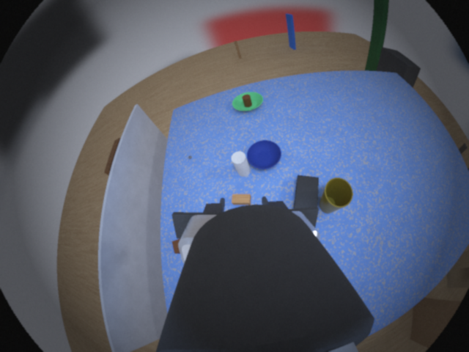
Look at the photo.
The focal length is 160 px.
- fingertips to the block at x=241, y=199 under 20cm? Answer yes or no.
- No
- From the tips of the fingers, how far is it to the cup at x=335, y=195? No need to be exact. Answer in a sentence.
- The gap from the gripper tips to the cup at x=335, y=195 is around 35cm.
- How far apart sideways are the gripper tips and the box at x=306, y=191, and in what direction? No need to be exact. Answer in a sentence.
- The lateral offset of the box at x=306, y=191 from the gripper fingertips is 19cm right.
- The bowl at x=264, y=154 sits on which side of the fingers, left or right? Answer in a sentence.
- From the hand's current position, the bowl at x=264, y=154 is to the right.
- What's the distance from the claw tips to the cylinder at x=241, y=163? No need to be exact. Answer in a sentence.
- Distance from the claw tips to the cylinder at x=241, y=163 is estimated at 29cm.
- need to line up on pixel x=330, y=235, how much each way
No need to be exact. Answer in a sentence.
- Getting the TCP in line with pixel x=330, y=235 takes 26cm right and 18cm down.
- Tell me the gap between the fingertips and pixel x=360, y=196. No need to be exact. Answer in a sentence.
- The gap from the gripper tips to pixel x=360, y=196 is around 44cm.
